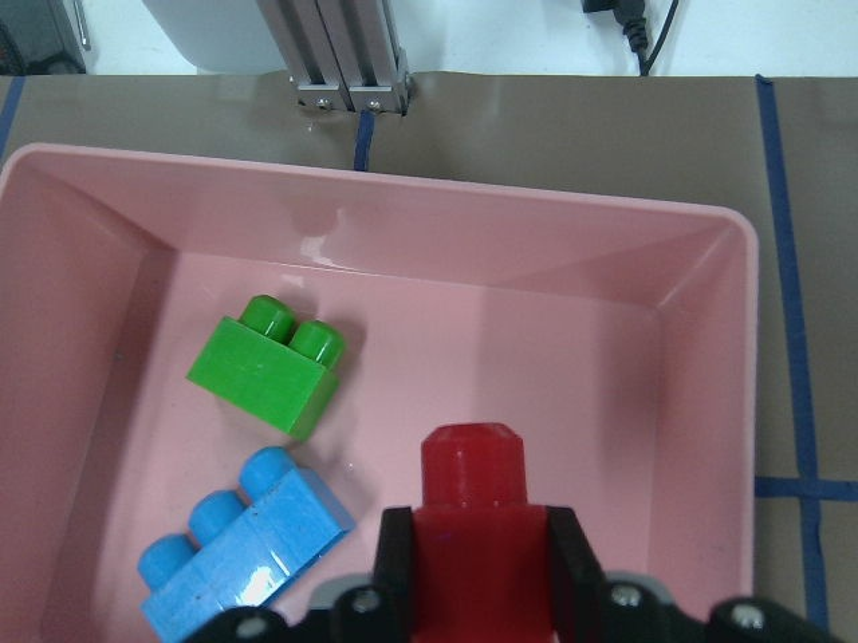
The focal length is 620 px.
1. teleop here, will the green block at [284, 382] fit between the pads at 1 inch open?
no
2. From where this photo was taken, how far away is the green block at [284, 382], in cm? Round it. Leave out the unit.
32
